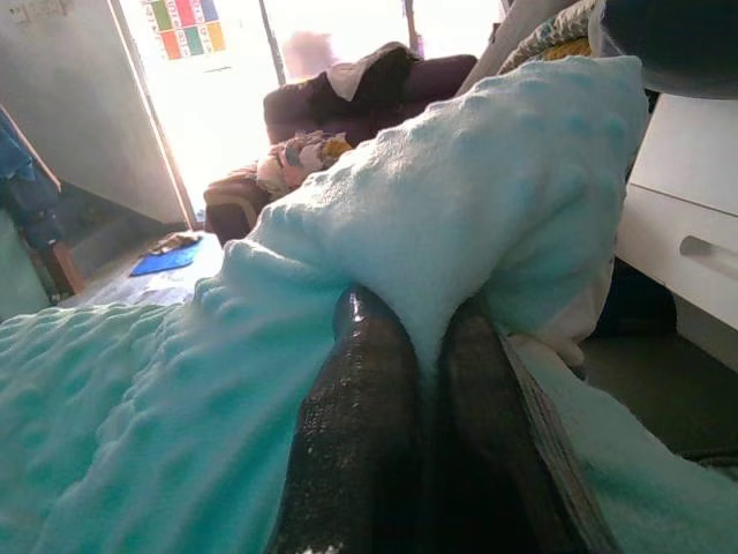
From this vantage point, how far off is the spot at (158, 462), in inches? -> Depth: 3.6 inches.
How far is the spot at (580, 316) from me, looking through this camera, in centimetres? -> Close to 12.2 centimetres.
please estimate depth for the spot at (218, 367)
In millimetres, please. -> Roughly 102 millimetres from the viewpoint.
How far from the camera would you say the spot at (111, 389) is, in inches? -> I'd estimate 5.1 inches.
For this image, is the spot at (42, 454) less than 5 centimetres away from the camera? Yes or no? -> No.
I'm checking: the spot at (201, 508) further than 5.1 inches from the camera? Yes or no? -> No.
